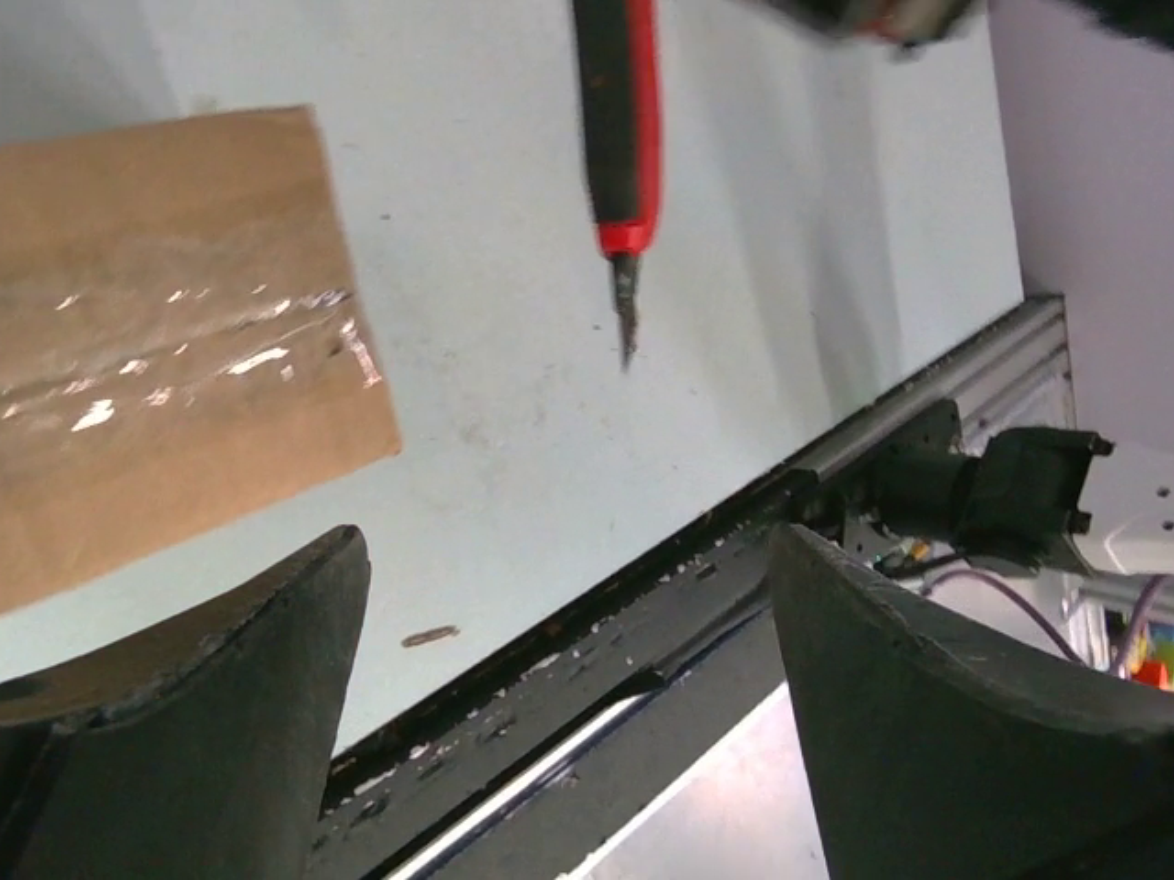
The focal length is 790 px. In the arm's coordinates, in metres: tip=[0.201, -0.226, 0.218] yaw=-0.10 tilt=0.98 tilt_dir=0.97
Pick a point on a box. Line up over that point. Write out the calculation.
Box: at (90, 376)
Going straight down, the gripper lands at: (266, 456)
Gap right in the picture: about -0.069 m
Gap up in the picture: about 0.031 m
Picture right, in the arm's axes = (cos(yaw), sin(yaw)) = (cos(-0.10), sin(-0.10)) = (0.995, -0.100)
Picture up, in the arm's axes = (-sin(yaw), cos(yaw)) = (0.100, 0.995)
Move = gap right * picture right + gap up * picture up = -0.069 * (0.995, -0.100) + 0.031 * (0.100, 0.995) = (-0.066, 0.038) m
Goal = tip + move = (0.201, -0.226) + (-0.066, 0.038) = (0.135, -0.188) m
Length of the move = sqrt((-0.066)^2 + 0.038^2) = 0.076 m
Already lined up (within 0.02 m)? 0.076 >= 0.02, so no
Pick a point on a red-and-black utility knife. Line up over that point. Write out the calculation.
Red-and-black utility knife: at (620, 209)
Going straight down, the gripper lands at: (266, 456)
Gap right in the picture: about 0.050 m
Gap up in the picture: about 0.075 m
Picture right, in the arm's axes = (cos(yaw), sin(yaw)) = (cos(-0.10), sin(-0.10)) = (0.995, -0.100)
Picture up, in the arm's axes = (-sin(yaw), cos(yaw)) = (0.100, 0.995)
Move = gap right * picture right + gap up * picture up = 0.050 * (0.995, -0.100) + 0.075 * (0.100, 0.995) = (0.057, 0.070) m
Goal = tip + move = (0.201, -0.226) + (0.057, 0.070) = (0.258, -0.156) m
Length of the move = sqrt(0.057^2 + 0.070^2) = 0.090 m
Already lined up (within 0.02 m)? 0.090 >= 0.02, so no
